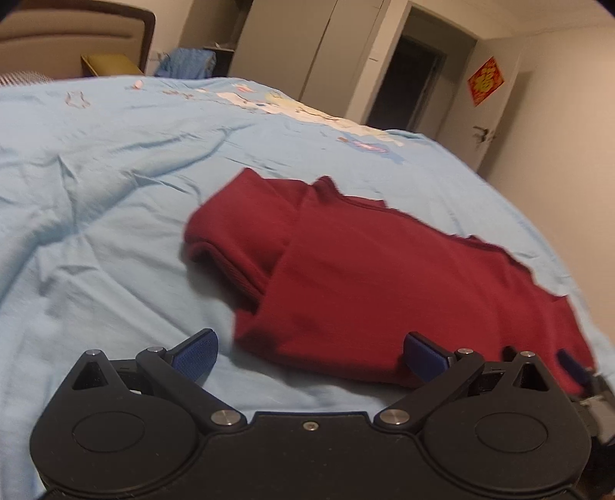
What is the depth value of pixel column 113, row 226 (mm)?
approx. 175 mm
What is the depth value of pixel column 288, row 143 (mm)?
approx. 556 mm
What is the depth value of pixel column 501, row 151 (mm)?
approx. 2112 mm
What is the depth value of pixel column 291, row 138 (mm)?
approx. 607 mm
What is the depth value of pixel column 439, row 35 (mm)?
approx. 2554 mm
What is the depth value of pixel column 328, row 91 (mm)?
approx. 2525 mm
